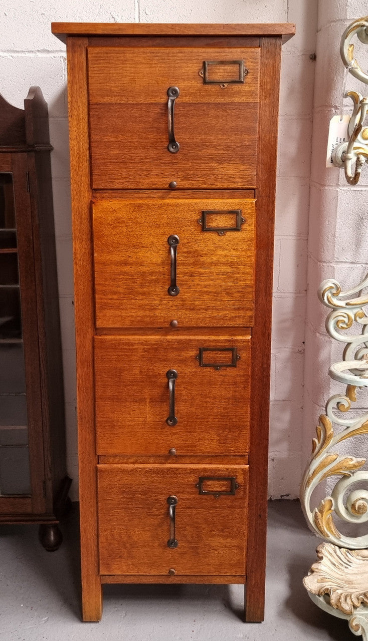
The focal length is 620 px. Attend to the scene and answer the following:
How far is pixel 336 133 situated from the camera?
1772mm

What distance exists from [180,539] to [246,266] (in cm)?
77

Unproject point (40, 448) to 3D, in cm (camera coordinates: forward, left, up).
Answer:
(205, 47, -42)

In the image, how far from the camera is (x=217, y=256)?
156 cm

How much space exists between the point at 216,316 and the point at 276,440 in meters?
0.93

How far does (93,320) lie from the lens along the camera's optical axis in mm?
1612

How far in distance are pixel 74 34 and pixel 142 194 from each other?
15.6 inches

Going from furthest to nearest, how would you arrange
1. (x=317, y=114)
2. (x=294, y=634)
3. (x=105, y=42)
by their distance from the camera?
(x=317, y=114), (x=294, y=634), (x=105, y=42)

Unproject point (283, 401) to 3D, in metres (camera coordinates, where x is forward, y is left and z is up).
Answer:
(2.32, -0.37, -0.30)

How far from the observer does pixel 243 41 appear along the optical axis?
4.79 feet

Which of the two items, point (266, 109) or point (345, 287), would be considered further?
point (345, 287)

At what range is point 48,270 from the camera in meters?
2.04

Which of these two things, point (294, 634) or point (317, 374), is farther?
point (317, 374)

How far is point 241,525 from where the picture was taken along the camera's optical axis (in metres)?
1.72

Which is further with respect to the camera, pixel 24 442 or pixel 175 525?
pixel 24 442

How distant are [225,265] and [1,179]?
77cm

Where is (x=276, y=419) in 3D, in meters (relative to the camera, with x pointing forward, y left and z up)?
(2.33, -0.35, -0.37)

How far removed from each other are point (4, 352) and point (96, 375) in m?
0.50

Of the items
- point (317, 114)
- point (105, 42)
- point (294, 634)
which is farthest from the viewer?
point (317, 114)

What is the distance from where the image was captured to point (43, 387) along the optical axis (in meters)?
2.01

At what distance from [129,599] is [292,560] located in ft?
1.81

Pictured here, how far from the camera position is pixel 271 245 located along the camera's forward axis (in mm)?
1569

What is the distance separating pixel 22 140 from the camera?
1.89 meters
